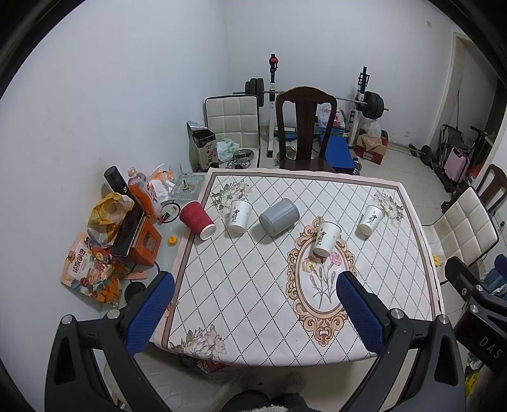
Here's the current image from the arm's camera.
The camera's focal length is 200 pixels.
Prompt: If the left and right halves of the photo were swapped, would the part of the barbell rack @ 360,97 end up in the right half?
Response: no

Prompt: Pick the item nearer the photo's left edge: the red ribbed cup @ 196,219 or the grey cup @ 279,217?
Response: the red ribbed cup

